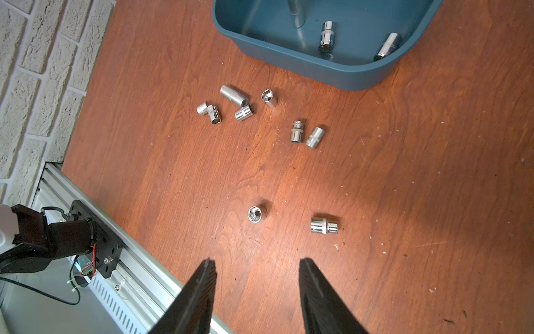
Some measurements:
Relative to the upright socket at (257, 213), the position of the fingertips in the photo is lower.
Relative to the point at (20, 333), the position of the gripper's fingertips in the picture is higher.
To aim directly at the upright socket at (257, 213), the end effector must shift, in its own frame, down.
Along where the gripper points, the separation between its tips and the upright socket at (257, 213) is 0.132 m.
